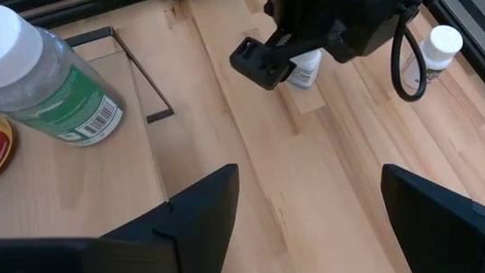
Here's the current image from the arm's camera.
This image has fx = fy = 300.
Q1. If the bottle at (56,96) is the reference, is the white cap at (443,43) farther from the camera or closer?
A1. farther

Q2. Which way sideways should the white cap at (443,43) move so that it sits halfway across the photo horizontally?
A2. left

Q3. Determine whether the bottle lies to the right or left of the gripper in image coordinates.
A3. left

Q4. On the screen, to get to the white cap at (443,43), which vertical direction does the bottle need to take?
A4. up

